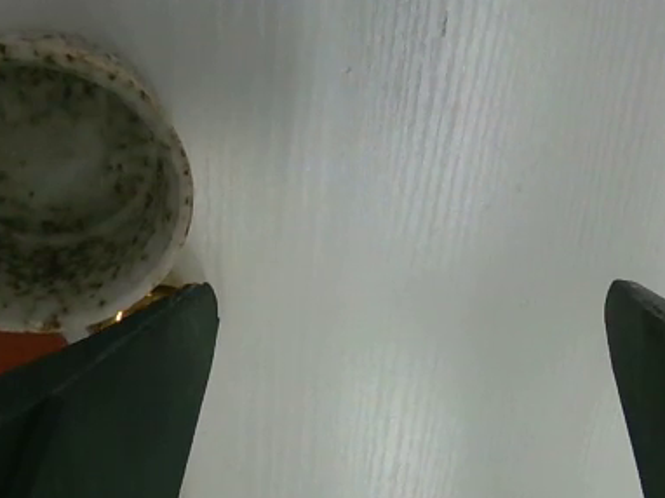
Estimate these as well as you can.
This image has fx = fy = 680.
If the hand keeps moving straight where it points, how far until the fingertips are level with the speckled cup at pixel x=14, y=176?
About 4.3cm
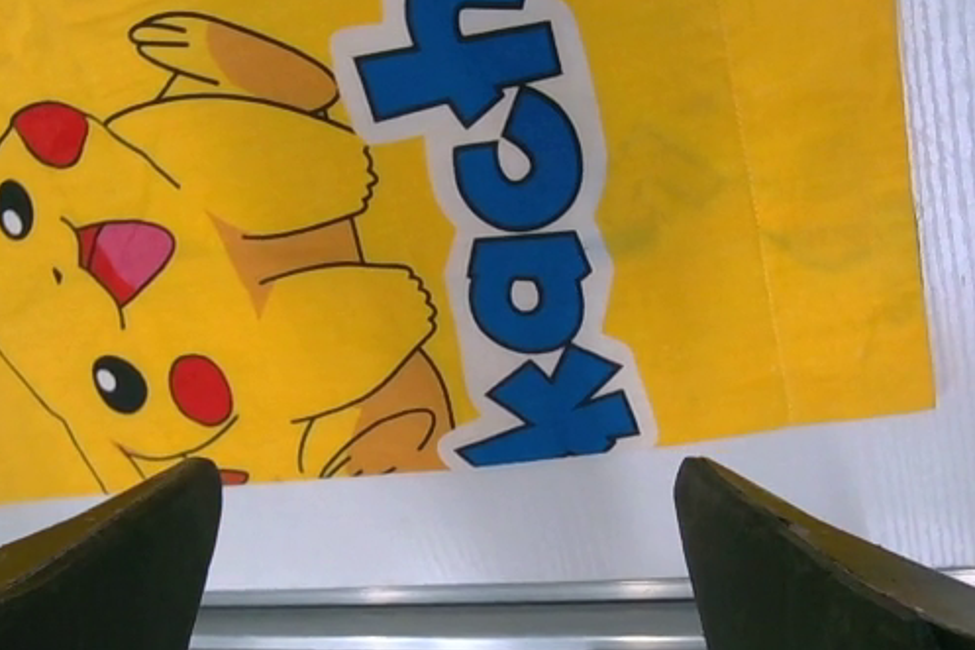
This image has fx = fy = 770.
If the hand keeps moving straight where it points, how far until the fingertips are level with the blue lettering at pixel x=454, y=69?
About 15.2cm
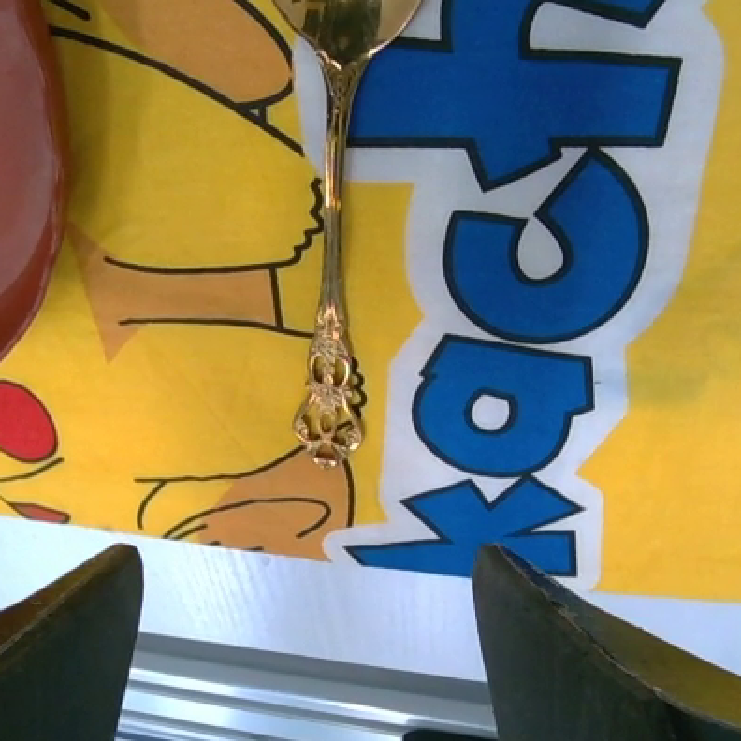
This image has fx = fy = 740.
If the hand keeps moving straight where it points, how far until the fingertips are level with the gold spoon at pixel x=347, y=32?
About 7.6cm
